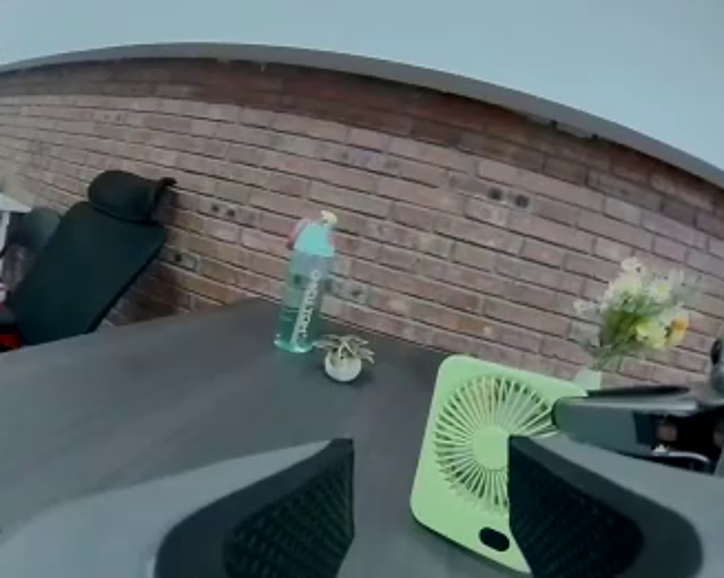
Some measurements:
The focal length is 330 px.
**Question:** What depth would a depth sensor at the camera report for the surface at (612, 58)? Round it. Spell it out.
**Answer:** fifty-six centimetres

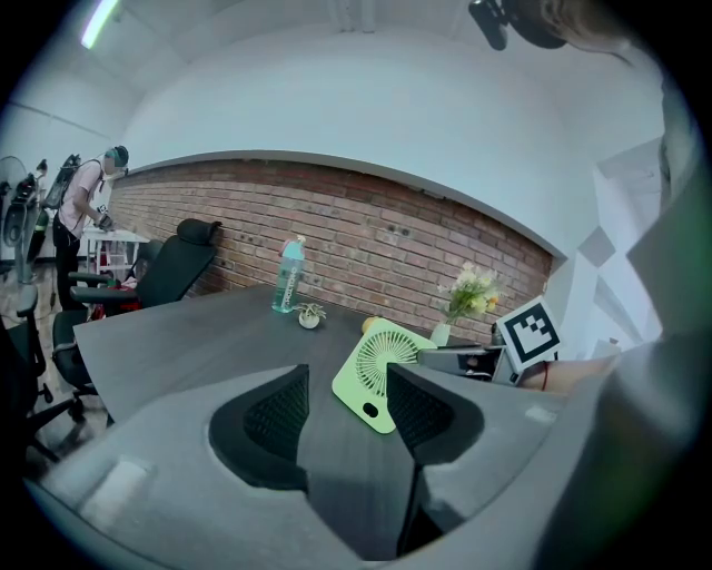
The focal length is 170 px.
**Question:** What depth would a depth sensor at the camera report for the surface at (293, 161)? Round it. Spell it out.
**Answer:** seventy-nine centimetres

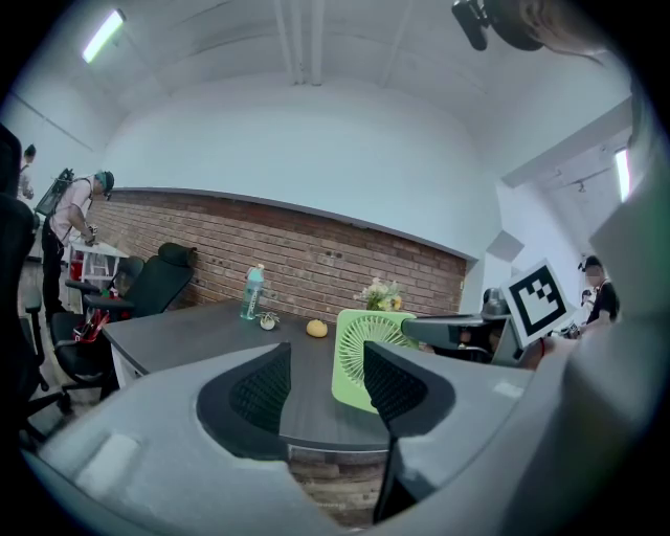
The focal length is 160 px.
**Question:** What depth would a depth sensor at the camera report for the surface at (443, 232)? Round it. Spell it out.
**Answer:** ninety-eight centimetres

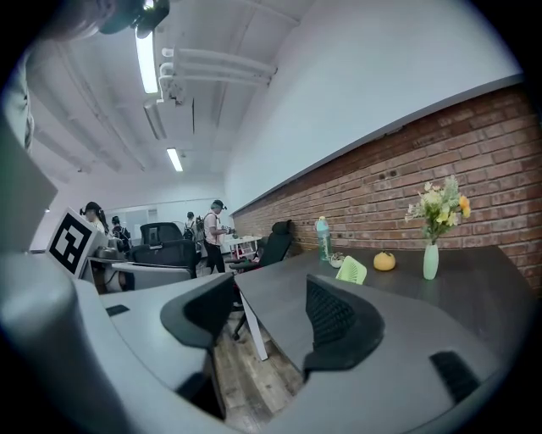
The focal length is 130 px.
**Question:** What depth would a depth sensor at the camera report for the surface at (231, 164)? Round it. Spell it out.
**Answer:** three hundred twenty-seven centimetres

